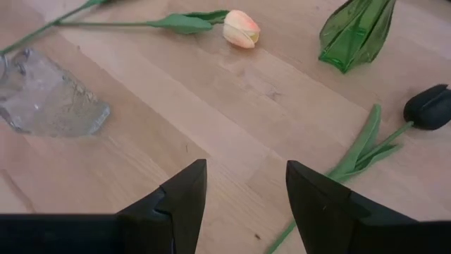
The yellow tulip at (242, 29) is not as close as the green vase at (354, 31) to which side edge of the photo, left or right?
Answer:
right
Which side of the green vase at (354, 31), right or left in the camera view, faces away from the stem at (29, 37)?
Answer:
right
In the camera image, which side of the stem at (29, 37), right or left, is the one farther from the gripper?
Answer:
left
